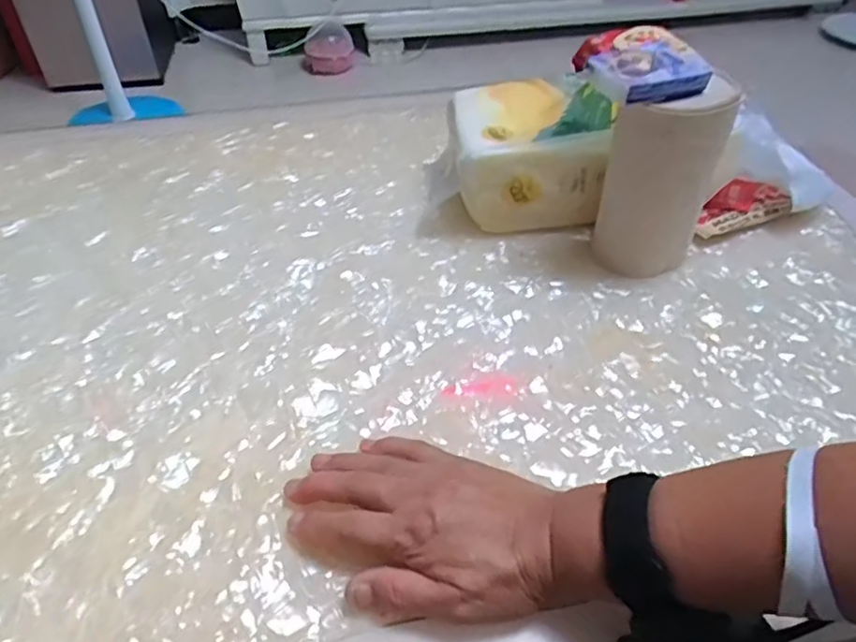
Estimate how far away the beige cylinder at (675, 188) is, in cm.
52.1
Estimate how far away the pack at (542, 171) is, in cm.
61.1
